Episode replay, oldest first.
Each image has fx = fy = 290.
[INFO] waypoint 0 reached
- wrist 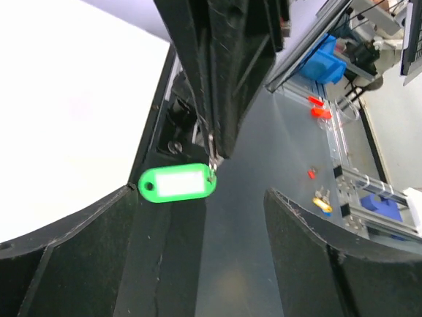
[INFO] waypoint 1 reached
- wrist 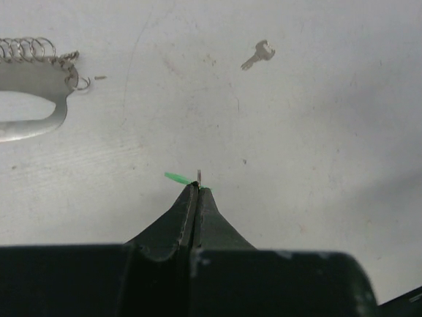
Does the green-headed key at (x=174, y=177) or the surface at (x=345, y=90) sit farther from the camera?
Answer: The surface at (x=345, y=90)
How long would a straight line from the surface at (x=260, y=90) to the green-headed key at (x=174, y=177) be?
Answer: 15.0 cm
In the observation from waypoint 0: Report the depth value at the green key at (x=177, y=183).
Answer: 17.0 cm
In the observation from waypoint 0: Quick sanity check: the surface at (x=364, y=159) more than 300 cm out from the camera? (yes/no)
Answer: No
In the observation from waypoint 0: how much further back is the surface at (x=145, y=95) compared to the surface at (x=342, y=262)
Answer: 57.3 cm
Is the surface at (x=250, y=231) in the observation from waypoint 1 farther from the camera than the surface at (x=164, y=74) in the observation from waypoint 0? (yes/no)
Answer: No
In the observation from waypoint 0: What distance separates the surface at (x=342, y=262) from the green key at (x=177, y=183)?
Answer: 12.0 cm
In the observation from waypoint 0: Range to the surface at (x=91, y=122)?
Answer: 53.9 cm
